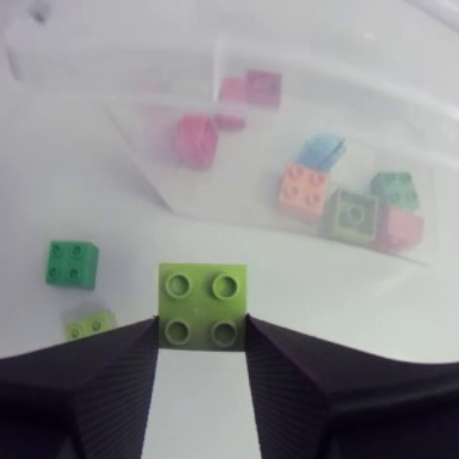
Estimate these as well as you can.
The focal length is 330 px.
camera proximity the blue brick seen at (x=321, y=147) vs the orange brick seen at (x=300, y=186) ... the blue brick
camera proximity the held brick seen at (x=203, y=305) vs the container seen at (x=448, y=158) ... the container
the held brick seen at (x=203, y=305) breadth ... 2.9 cm
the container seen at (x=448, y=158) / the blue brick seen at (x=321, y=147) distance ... 4.3 cm
